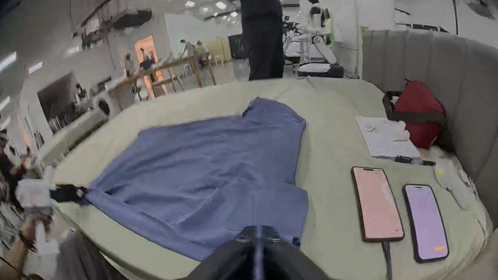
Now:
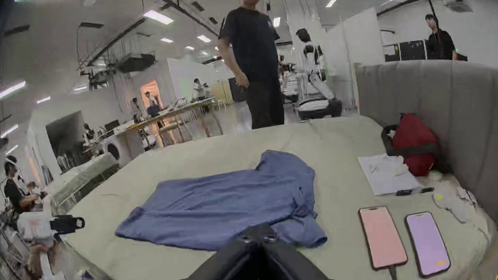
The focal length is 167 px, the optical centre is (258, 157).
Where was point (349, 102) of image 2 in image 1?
[352, 70]
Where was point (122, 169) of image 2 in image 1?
[108, 122]
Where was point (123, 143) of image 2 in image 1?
[114, 98]
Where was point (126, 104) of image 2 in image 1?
[120, 61]
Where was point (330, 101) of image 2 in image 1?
[332, 65]
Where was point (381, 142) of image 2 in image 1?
[382, 106]
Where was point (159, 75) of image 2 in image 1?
[155, 30]
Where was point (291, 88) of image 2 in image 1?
[293, 50]
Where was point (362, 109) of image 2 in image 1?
[365, 75]
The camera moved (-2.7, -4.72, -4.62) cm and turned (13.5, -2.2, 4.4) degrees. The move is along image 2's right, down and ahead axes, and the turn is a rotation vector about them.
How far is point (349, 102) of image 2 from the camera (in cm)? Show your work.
Same point in image 1: (352, 70)
Lens distortion: too large to triangulate
Depth: about 310.0 cm
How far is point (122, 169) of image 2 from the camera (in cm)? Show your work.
Same point in image 1: (108, 122)
Lens distortion: too large to triangulate
Depth: about 114.8 cm
